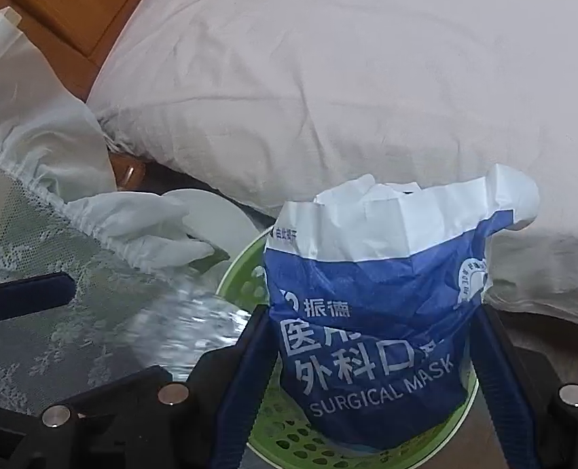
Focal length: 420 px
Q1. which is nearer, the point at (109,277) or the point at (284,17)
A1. the point at (109,277)

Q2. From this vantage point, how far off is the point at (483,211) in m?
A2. 0.097 m

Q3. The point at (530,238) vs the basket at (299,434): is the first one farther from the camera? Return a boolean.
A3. false

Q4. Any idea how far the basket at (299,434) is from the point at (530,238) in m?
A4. 0.318 m

